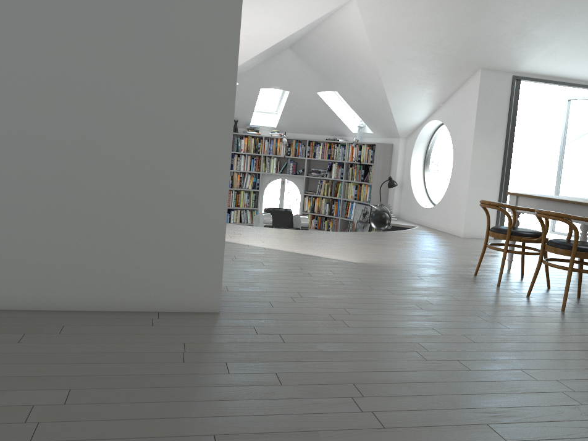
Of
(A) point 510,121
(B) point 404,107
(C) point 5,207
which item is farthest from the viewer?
(B) point 404,107

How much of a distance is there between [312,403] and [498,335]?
64.3 inches

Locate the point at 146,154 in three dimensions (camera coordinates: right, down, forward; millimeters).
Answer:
(-850, -382, 3135)

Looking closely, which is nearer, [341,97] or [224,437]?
[224,437]

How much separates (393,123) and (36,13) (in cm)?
735

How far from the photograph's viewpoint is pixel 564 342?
3344mm

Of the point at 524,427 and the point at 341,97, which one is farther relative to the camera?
the point at 341,97

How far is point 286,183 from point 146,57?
3370 cm

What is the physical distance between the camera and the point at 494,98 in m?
7.86

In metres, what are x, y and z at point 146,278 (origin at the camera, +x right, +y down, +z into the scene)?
(-0.87, 0.34, 3.23)

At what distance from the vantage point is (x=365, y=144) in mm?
10614

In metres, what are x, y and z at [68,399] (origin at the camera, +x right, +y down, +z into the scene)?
(-0.86, 0.68, 2.10)

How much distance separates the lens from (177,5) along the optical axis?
10.1 feet

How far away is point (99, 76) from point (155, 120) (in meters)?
0.38

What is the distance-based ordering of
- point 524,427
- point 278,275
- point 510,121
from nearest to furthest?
point 524,427 < point 278,275 < point 510,121

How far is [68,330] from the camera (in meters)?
2.84

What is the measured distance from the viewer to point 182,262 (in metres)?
3.27

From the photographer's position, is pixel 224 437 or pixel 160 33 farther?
pixel 160 33

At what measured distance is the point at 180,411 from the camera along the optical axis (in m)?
2.08

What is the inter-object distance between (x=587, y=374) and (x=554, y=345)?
0.44 m

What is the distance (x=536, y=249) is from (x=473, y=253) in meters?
1.52

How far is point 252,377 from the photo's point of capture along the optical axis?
2446 millimetres

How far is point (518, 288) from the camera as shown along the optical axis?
4.79m
